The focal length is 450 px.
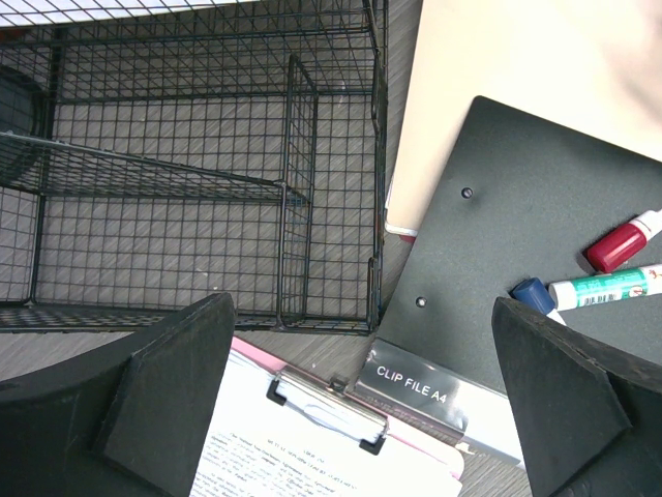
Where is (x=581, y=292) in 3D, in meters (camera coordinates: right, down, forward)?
(0.169, 0.030, 0.287)

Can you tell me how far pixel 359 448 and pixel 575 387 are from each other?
0.909ft

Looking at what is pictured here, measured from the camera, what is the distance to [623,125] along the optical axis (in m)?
0.308

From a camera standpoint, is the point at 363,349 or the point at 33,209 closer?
the point at 363,349

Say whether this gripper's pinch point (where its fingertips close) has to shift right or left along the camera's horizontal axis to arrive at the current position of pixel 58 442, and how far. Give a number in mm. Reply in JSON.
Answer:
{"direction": "left", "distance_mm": 50}

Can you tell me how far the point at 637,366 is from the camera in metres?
0.082

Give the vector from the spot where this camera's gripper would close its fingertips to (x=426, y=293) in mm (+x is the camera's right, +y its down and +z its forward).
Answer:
(61, 14, 175)

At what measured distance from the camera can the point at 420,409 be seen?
1.046ft

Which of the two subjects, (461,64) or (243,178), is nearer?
(243,178)

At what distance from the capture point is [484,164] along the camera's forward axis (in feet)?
1.060

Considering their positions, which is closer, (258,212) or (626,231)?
(626,231)

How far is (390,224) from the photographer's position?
13.69 inches

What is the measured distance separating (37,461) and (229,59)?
1.244ft

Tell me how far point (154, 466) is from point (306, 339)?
25.9 centimetres

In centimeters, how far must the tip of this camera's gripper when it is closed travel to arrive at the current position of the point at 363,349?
20.7

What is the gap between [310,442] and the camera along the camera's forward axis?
13.41 inches

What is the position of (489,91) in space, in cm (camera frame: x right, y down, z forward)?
(12.1, -11.9, 33.0)

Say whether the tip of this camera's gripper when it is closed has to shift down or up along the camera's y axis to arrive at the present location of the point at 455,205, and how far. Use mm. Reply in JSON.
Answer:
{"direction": "up", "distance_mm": 50}

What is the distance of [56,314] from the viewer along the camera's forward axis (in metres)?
0.345

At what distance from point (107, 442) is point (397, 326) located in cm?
26.3

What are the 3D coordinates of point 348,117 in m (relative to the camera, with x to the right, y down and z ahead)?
(0.015, -0.107, 0.365)

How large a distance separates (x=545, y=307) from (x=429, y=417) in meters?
0.114

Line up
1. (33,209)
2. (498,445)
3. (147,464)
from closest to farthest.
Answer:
(147,464)
(498,445)
(33,209)

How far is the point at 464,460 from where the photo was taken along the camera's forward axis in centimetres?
32.3

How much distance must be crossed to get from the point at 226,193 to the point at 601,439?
33.7 centimetres

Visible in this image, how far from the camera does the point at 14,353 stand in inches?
15.94

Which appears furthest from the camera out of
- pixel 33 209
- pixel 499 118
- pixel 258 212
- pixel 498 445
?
pixel 33 209
